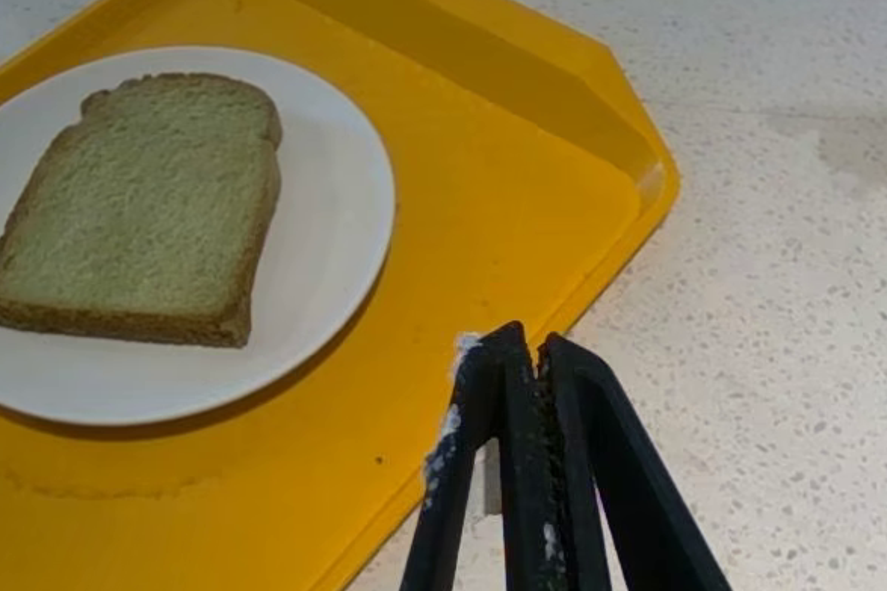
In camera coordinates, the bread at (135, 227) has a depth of 39.3cm.
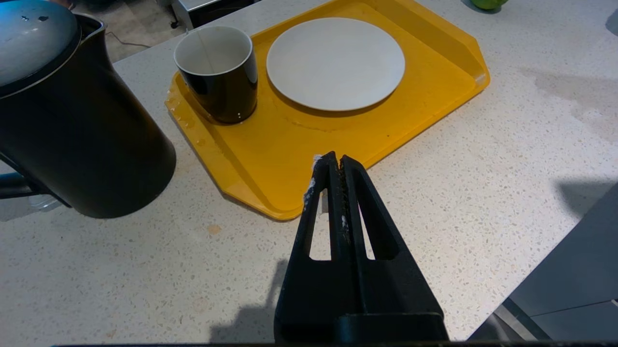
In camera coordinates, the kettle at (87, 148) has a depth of 28.2cm.
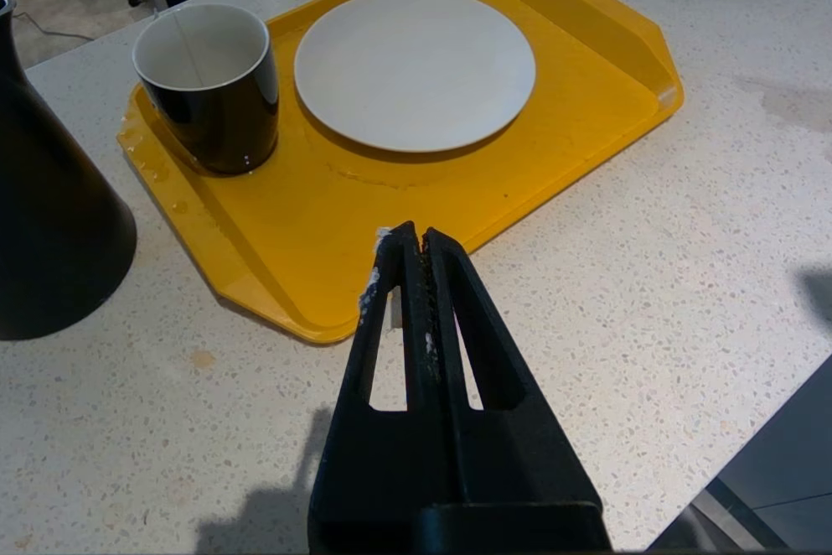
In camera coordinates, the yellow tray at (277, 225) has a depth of 40.0cm.
